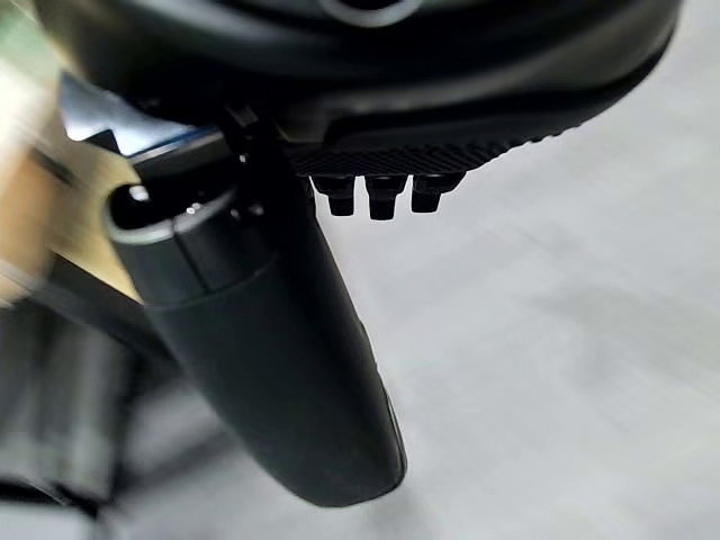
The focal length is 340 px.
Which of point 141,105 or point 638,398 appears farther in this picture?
point 638,398

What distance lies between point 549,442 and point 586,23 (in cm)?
65.3

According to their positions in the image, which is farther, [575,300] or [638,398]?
[575,300]

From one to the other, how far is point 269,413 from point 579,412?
647 mm

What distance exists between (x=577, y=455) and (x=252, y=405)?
0.64 meters

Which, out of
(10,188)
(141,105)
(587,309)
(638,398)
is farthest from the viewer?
(587,309)

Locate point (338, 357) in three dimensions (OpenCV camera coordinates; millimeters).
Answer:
(-5, 16, 72)

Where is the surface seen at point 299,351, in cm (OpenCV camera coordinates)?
(-1.2, 1.4, 6.7)

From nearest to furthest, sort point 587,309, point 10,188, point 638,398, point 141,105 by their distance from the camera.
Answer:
point 141,105 → point 10,188 → point 638,398 → point 587,309

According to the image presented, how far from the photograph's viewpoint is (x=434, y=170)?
0.08 meters

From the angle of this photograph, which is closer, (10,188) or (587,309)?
(10,188)

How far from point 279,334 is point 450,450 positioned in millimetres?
650

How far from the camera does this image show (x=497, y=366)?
25.75 inches

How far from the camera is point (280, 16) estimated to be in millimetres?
44

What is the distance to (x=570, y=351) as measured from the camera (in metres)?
0.61

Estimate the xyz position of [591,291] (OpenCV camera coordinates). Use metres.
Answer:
(0.446, 0.020, 0.652)

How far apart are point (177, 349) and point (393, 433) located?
0.07m

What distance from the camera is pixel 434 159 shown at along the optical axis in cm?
7.6

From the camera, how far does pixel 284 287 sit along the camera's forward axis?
6.1 centimetres

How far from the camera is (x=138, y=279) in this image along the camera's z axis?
0.06 metres

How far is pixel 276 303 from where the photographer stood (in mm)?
61

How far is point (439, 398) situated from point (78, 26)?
70.8cm

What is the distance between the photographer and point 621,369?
565 mm
